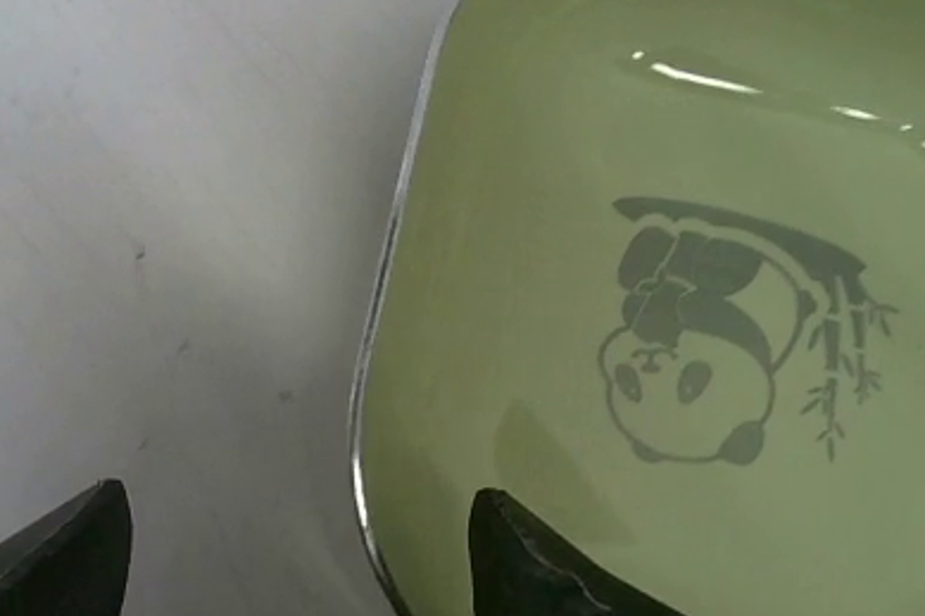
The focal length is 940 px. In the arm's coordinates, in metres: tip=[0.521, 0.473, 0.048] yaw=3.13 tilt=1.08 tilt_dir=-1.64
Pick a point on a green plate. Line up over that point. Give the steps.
Green plate: at (740, 279)
Going straight down, the gripper lands at: (290, 517)
Error right in the picture ≈ 0.083 m
Error up in the picture ≈ 0.046 m
Picture right, in the arm's axes = (cos(yaw), sin(yaw)) = (cos(3.13), sin(3.13)) = (-1.000, 0.012)
Picture up, in the arm's axes = (-sin(yaw), cos(yaw)) = (-0.012, -1.000)
Move = error right * picture right + error up * picture up = 0.083 * (-1.000, 0.012) + 0.046 * (-0.012, -1.000) = (-0.084, -0.045) m
New position = tip + move = (0.521, 0.473) + (-0.084, -0.045) = (0.437, 0.428) m
Length of the move = sqrt((-0.084)^2 + (-0.045)^2) = 0.095 m
Already lined up (within 0.02 m)? 0.095 >= 0.02, so no
